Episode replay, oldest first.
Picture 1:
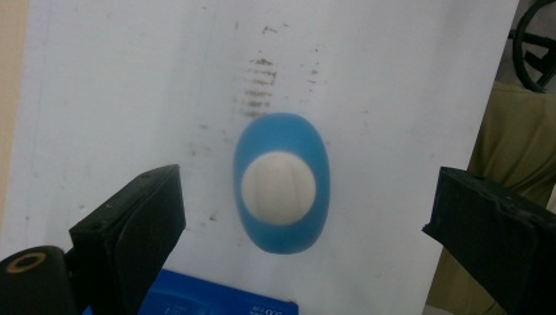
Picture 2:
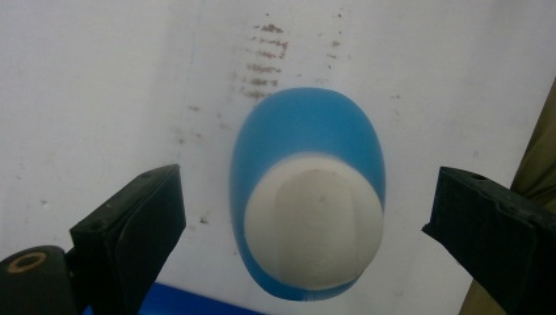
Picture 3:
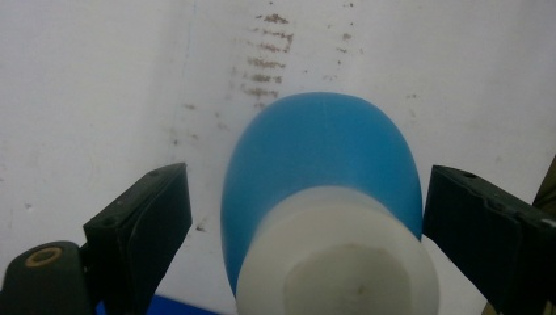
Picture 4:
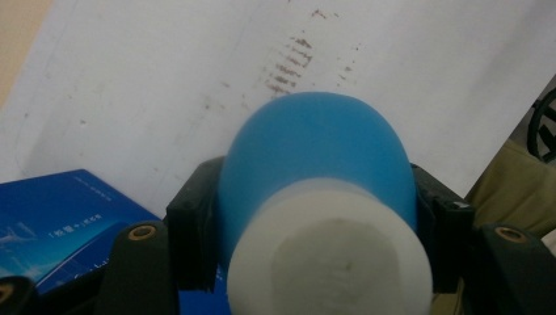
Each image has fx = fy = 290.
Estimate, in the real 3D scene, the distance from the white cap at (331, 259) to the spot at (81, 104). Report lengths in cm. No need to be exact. ~37 centimeters
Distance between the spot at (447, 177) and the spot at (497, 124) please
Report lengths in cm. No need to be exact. ~8 centimeters
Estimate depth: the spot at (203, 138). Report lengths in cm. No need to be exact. ~32 centimeters
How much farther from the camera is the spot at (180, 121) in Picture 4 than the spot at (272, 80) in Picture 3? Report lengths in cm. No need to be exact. 10 centimeters
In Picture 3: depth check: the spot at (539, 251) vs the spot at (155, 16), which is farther The spot at (155, 16)
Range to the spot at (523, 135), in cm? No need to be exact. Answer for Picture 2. ~24 centimeters
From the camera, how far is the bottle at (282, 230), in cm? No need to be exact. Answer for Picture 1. ~14 centimeters
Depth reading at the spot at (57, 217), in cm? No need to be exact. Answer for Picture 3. ~25 centimeters
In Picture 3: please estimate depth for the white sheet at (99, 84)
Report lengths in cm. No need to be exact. ~23 centimeters
